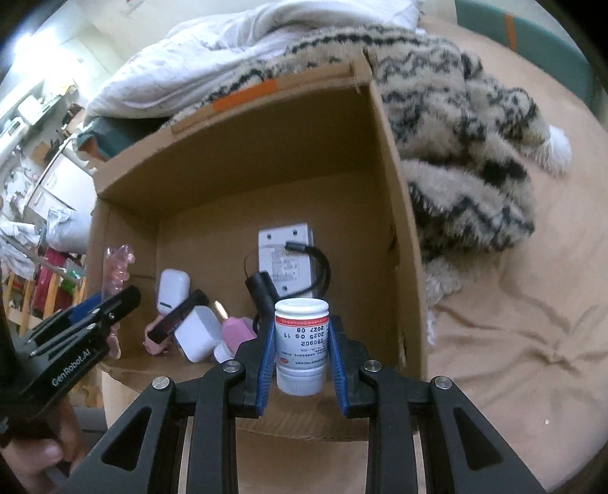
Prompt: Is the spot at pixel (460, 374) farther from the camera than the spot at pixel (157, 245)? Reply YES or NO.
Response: NO

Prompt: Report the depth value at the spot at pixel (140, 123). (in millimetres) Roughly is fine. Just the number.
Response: 423

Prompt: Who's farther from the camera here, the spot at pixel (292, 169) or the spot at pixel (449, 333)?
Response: spot at pixel (292, 169)

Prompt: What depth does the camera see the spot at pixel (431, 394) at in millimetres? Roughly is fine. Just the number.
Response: 62

